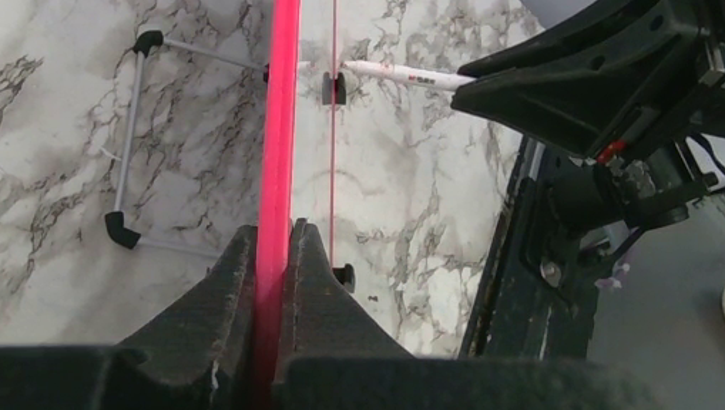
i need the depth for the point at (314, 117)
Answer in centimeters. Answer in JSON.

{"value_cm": 49.2}

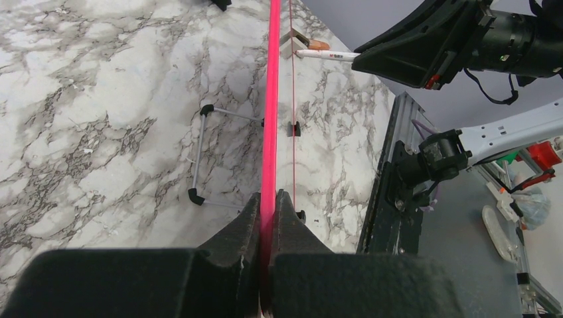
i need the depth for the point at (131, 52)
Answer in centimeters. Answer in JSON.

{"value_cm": 40.6}

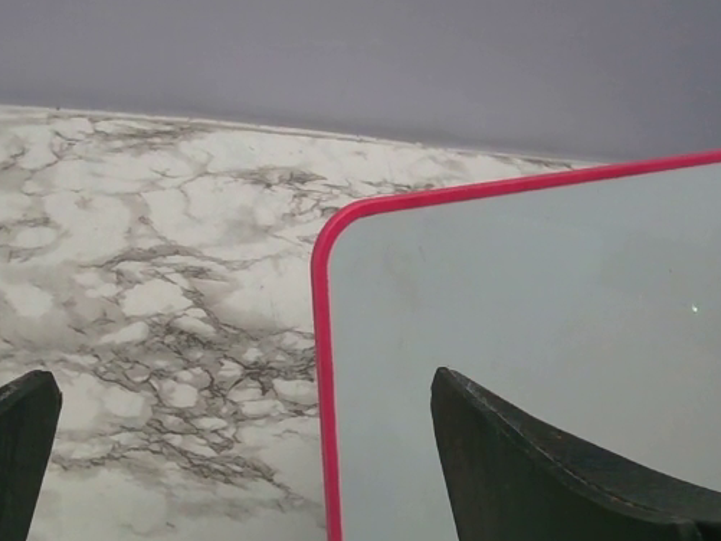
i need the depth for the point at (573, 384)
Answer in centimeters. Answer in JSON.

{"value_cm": 33.1}

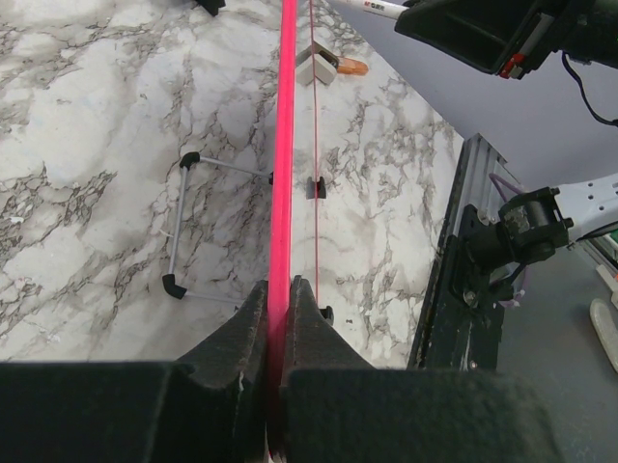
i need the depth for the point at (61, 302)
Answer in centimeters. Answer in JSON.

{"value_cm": 31.3}

